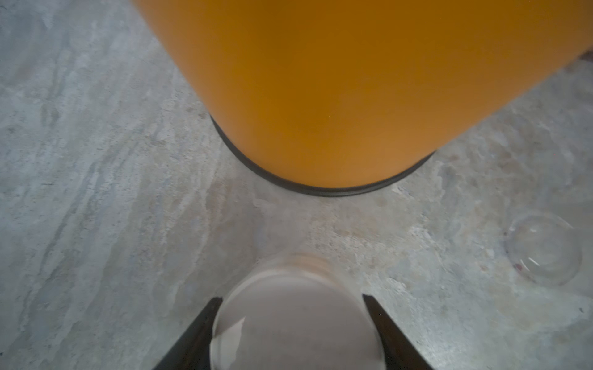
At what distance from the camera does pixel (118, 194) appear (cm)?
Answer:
17.8
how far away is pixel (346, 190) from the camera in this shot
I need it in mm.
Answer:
160
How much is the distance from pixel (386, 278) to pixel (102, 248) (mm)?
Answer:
229
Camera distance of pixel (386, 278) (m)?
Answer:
0.155
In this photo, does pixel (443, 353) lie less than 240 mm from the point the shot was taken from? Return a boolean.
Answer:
True
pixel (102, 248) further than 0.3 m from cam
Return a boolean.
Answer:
False
